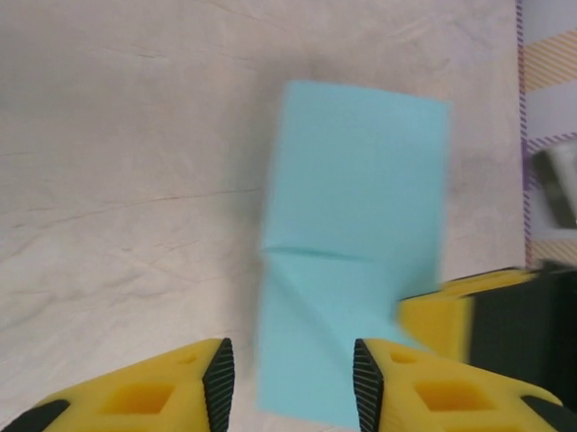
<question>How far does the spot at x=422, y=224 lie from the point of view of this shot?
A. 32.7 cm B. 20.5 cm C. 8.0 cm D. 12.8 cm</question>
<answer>B</answer>
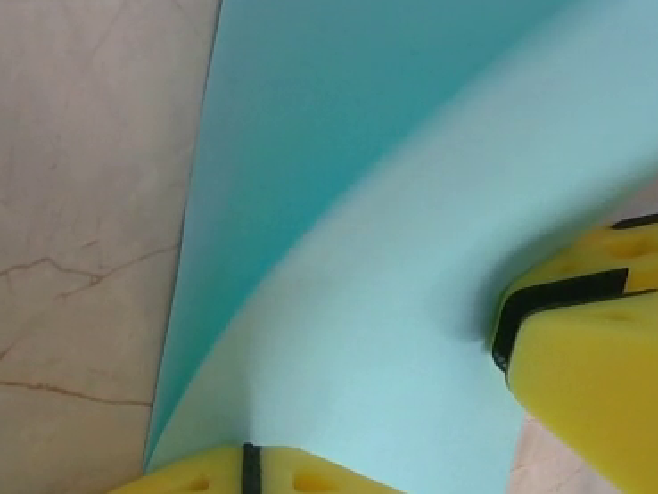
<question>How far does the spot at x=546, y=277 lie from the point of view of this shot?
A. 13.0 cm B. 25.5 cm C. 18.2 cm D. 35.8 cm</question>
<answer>A</answer>
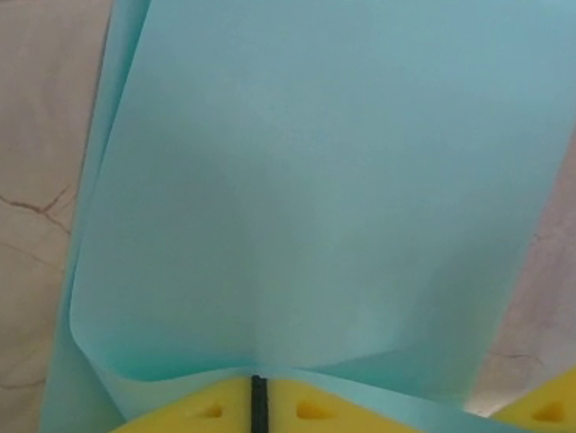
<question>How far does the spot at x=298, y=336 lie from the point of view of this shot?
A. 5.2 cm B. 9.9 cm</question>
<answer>B</answer>
